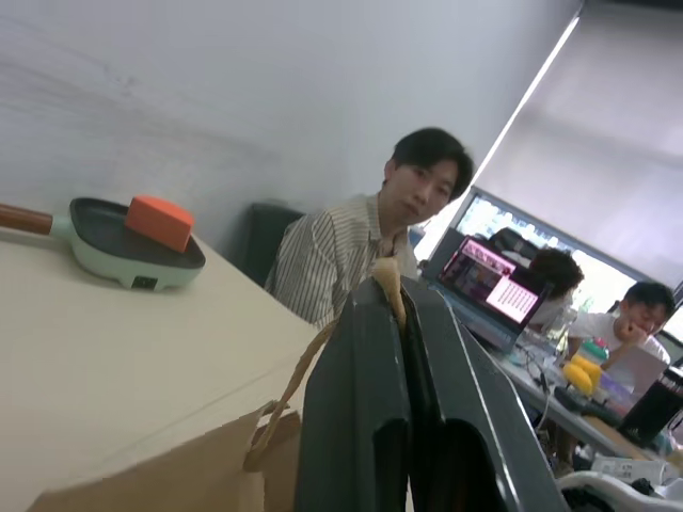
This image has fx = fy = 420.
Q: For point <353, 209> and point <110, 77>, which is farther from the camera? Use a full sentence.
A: Of point <353, 209> and point <110, 77>, the camera is farther from point <353, 209>.
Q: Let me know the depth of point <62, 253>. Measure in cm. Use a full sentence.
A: The depth of point <62, 253> is 59.2 centimetres.
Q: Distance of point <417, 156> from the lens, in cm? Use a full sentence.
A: Point <417, 156> is at a depth of 100.2 centimetres.
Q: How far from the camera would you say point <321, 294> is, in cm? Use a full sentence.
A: The distance from the camera to point <321, 294> comes out to 110.5 centimetres.
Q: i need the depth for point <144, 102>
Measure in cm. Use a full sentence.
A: The depth at point <144, 102> is 75.2 centimetres.
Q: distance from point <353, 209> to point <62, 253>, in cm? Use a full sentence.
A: The distance separating point <353, 209> and point <62, 253> is roughly 71.5 centimetres.
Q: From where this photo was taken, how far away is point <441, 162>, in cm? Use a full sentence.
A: The distance from the camera to point <441, 162> comes out to 98.6 centimetres.
